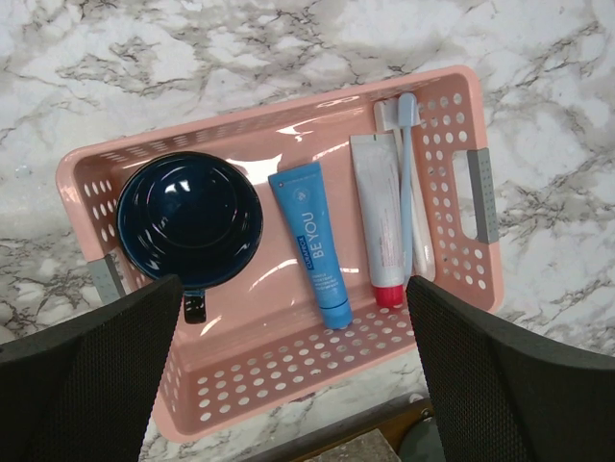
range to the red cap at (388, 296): 35.5 centimetres
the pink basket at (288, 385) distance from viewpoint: 29.4 centimetres
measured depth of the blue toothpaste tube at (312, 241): 32.8 centimetres
